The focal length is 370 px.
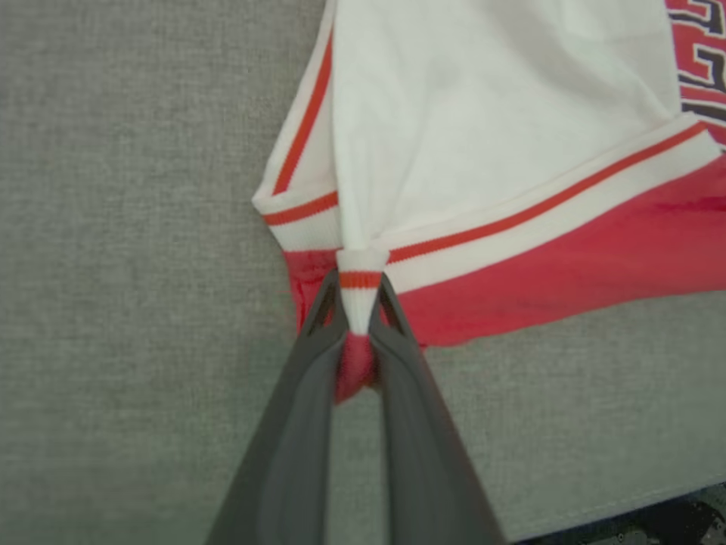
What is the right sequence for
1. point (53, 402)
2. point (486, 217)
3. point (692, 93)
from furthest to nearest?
point (692, 93) > point (486, 217) > point (53, 402)

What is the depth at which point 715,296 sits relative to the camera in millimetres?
152

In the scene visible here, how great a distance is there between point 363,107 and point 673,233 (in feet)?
0.425

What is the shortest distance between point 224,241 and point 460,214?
0.076 metres

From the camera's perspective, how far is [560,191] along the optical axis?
0.131m

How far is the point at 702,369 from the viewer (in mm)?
151

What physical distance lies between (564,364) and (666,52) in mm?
125

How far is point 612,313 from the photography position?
13.9 cm

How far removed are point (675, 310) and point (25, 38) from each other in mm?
241

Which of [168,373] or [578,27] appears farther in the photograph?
[578,27]

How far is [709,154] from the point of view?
0.441 feet

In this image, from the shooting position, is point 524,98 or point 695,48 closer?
point 524,98

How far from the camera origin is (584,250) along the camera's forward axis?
0.134m

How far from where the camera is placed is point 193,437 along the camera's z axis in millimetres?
102

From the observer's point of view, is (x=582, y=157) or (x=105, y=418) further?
(x=582, y=157)

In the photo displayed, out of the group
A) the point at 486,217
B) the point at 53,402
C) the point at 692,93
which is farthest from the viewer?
the point at 692,93

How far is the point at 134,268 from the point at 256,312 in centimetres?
3.6

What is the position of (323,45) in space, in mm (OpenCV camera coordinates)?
(-12, -72, 112)

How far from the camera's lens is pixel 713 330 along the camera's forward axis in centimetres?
15.2

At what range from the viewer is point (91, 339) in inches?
3.76

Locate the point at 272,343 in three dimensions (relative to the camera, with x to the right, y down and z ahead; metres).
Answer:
(-0.027, 0.021, 0.108)

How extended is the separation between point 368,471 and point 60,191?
0.122m

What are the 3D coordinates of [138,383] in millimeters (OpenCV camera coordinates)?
(-62, 31, 98)
